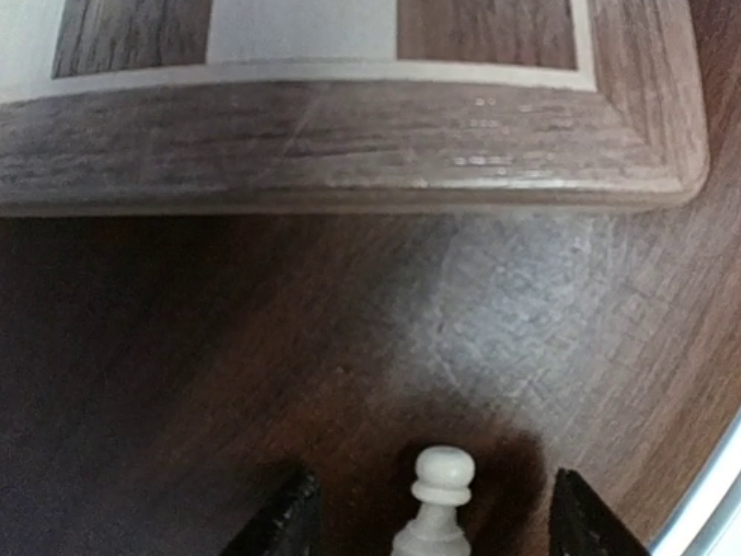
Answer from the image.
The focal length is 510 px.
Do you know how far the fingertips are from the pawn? Close to 1.2 centimetres.
